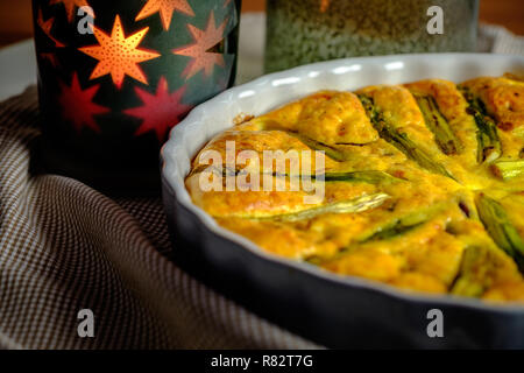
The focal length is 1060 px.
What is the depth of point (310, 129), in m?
0.62
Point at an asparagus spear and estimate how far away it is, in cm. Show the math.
Pixel: (331, 209)
Edge pixels: (245, 217), (389, 197)
Span in the image = sqrt((389 - 245)**2 + (217 - 197)**2) = 145 px
True span ~ 7.5 cm
Distance from the camera = focal length * true span / span in the image = 1060 * 7.5 / 145 = 54.8 cm
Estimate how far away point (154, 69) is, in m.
0.59
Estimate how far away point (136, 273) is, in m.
0.53
